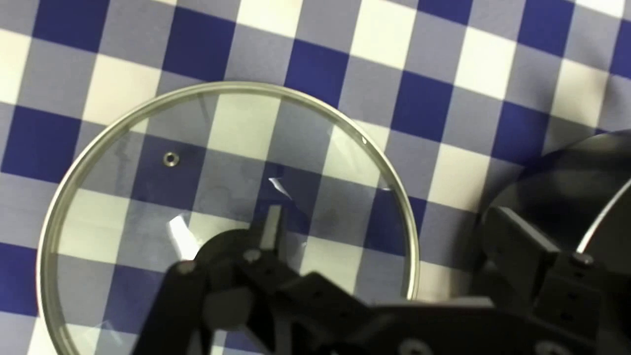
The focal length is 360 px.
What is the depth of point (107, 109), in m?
0.238
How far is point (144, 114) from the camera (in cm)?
23.6
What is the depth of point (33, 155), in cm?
23.5
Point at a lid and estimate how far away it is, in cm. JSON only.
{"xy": [228, 148], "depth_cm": 24.9}
